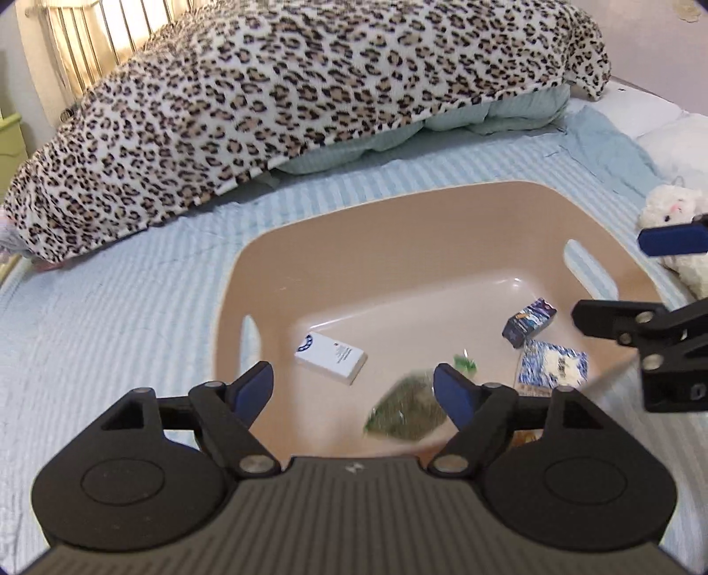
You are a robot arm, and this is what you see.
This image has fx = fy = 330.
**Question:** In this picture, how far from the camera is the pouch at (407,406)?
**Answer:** 26.0 centimeters

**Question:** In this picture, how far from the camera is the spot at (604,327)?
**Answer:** 11.6 centimeters

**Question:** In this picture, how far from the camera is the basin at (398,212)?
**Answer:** 28.0 centimeters

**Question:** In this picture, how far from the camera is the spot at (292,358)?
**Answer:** 30.1 centimeters

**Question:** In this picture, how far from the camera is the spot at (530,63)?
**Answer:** 44.5 centimeters

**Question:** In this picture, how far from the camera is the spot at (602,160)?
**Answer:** 47.2 centimeters

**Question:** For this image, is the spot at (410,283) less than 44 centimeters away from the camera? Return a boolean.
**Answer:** true

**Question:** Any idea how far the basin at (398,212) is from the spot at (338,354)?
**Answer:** 13.5 centimeters

